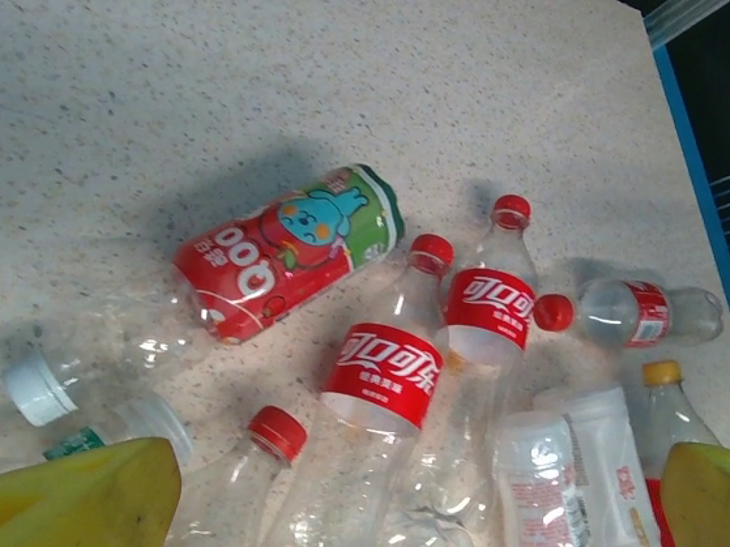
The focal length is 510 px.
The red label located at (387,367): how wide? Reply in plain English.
The estimated width of the red label located at (387,367) is 5.7 centimetres.
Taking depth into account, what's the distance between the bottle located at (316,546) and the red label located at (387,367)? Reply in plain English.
The red label located at (387,367) lies at a distance from the bottle located at (316,546) of about 11.4 centimetres.
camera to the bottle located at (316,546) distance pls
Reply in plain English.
The bottle located at (316,546) has a depth from the camera of 29.0 centimetres.
